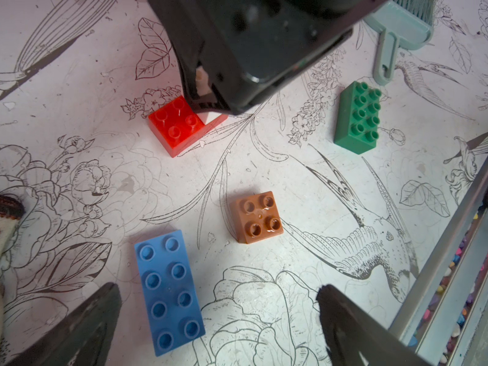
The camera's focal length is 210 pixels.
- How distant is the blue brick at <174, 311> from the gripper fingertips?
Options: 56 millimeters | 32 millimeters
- 56 millimeters
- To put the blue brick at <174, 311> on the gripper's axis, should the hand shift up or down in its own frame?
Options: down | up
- down
